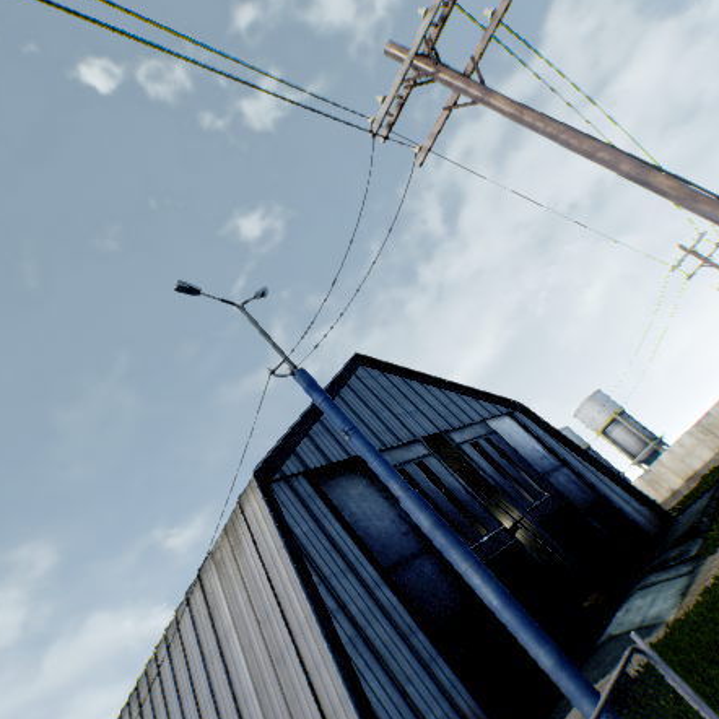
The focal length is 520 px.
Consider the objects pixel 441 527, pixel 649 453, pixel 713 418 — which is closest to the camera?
pixel 441 527

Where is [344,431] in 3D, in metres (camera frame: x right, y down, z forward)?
(-0.25, 1.11, 7.86)

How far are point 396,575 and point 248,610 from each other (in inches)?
206

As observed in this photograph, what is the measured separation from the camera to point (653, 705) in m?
11.5

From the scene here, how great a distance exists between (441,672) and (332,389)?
43.7 feet

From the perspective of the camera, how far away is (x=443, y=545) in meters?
6.87

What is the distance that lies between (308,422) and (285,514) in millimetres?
5607

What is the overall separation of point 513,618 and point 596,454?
62.5m

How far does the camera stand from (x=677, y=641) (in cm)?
1351

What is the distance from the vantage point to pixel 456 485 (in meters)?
24.0

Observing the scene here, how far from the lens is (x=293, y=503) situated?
1814 cm

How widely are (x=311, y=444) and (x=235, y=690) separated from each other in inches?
350

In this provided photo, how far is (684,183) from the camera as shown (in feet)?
19.1

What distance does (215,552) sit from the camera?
19390 millimetres

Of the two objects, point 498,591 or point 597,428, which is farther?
point 597,428

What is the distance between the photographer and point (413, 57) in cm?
767

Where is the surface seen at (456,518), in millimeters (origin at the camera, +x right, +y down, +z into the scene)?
(3974, 6629, 21939)

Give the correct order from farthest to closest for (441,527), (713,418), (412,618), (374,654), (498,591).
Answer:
(713,418) > (412,618) > (374,654) > (441,527) > (498,591)

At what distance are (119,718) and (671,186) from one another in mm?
31072

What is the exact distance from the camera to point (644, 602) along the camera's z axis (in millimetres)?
20405

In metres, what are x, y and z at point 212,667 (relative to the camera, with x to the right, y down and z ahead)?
(-5.39, 11.25, 18.71)

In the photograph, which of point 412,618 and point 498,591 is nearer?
point 498,591

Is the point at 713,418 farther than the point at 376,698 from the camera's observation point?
Yes
